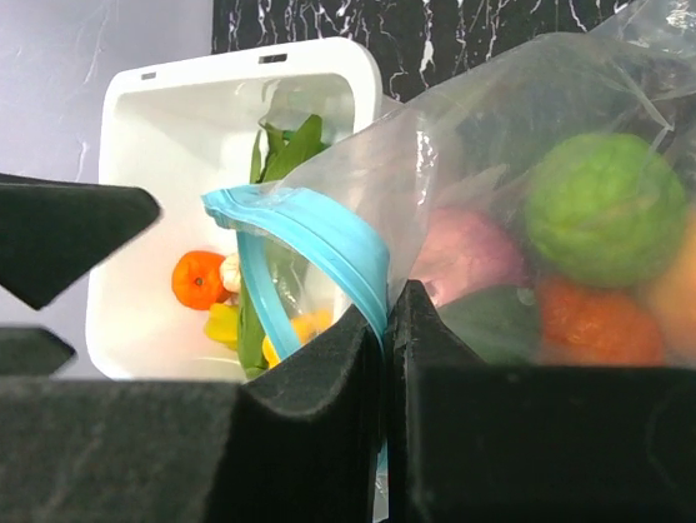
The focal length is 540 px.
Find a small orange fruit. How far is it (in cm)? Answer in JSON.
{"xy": [194, 279], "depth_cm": 62.7}
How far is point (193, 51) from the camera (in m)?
0.747
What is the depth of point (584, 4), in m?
0.391
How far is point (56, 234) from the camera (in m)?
0.217
